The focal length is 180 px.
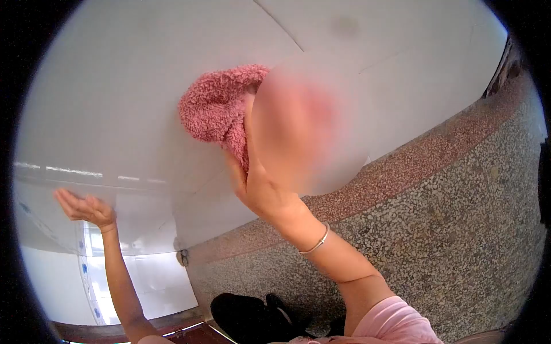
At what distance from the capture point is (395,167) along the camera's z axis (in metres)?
0.509

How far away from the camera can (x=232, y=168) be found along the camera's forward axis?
179 millimetres

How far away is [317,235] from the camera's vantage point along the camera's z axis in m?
0.236

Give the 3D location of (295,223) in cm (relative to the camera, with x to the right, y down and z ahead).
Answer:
(1.6, 5.2, 21.9)

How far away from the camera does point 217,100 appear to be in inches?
4.84

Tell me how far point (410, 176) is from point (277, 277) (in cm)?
68.6

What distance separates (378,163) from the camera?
0.543 m

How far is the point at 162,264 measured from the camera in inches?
45.37

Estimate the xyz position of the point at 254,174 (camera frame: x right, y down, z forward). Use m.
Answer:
(-0.028, -0.008, 0.173)

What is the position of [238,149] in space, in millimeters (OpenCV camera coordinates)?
(-41, -31, 159)

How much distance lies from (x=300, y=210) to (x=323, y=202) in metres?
0.441

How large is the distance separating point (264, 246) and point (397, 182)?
2.032ft

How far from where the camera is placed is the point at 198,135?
5.35 inches

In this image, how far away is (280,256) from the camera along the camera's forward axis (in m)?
0.729

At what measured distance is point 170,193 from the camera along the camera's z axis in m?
1.233
